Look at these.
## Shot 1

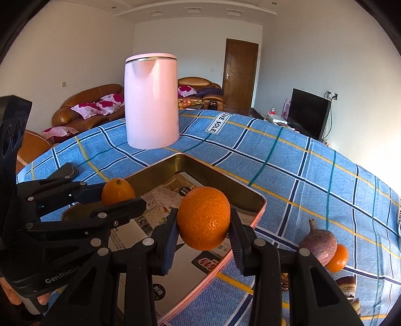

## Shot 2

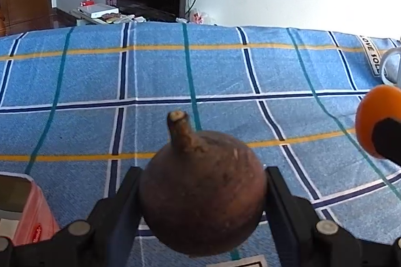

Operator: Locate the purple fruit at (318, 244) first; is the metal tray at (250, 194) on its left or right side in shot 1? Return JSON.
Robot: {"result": "left"}
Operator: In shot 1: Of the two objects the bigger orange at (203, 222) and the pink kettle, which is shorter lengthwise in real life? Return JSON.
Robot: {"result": "bigger orange"}
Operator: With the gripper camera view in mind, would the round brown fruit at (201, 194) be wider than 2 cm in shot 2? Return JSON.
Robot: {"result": true}
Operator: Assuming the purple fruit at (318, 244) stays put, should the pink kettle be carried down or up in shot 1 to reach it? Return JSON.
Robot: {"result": "down"}
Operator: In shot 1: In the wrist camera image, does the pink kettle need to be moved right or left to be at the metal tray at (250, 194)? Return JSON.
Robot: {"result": "right"}
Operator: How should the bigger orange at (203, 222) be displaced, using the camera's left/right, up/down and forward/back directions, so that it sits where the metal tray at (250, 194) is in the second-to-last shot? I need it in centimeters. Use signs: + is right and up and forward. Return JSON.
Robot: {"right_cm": 5.7, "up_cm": 0.4, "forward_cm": 8.7}
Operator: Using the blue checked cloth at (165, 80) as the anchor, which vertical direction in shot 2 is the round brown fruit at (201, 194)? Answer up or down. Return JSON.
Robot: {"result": "down"}
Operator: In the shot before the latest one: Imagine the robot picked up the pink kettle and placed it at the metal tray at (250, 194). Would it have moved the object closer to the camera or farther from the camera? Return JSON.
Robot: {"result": "closer"}
